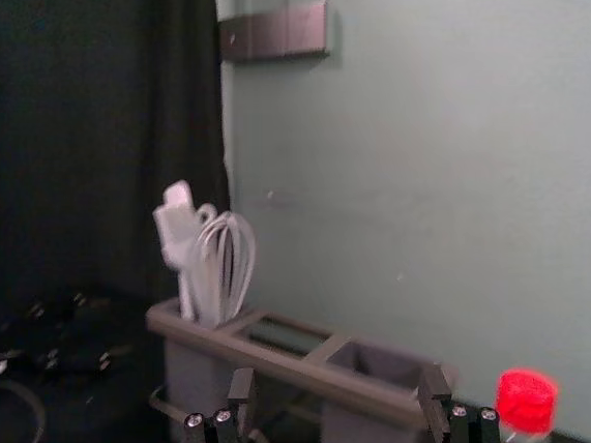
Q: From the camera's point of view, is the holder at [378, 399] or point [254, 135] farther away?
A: Point [254, 135].
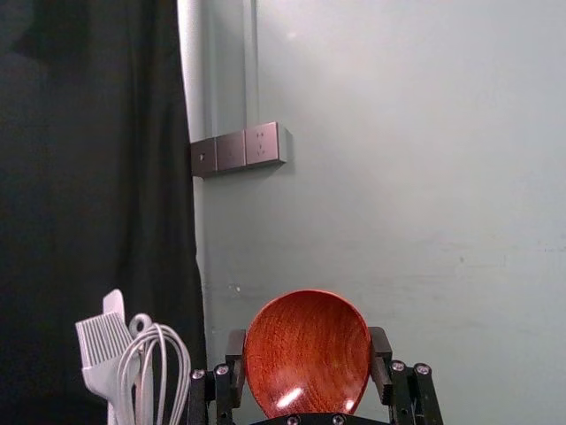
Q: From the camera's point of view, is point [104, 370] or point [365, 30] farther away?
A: Point [365, 30].
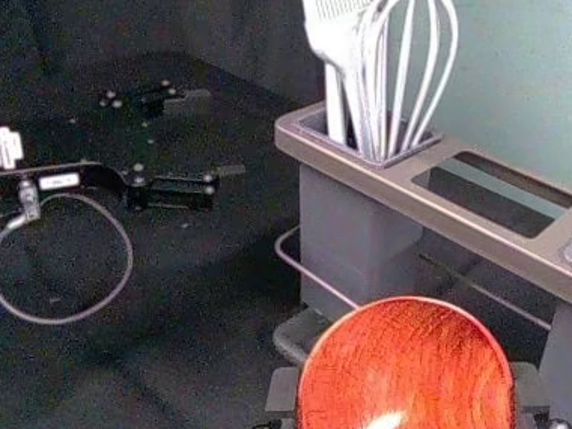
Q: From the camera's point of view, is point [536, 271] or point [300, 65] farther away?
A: Point [300, 65].
